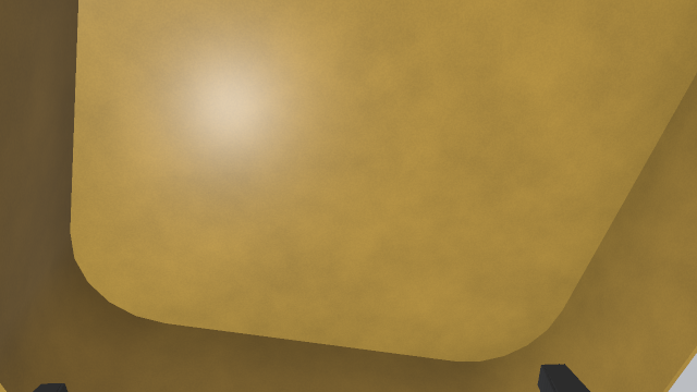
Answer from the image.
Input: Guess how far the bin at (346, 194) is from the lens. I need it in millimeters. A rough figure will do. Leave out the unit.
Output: 273
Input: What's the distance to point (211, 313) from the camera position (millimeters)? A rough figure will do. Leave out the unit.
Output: 301
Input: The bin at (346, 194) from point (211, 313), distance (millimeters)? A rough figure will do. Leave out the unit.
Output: 104
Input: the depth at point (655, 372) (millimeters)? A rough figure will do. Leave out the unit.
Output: 250
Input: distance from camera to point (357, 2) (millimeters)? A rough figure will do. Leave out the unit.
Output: 229
